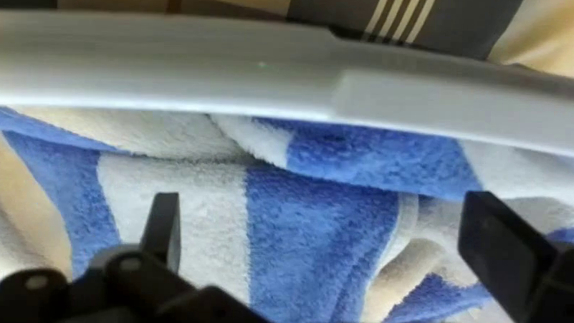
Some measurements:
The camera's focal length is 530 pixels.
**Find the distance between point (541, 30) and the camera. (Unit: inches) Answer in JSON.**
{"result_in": 15.6}

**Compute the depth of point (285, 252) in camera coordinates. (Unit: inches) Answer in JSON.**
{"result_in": 9.4}

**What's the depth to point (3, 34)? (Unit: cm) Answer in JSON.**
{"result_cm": 15.4}

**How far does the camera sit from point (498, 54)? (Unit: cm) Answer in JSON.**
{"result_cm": 40.2}

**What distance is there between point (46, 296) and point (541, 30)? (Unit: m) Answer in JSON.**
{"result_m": 0.393}

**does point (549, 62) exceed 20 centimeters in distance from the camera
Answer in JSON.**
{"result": true}

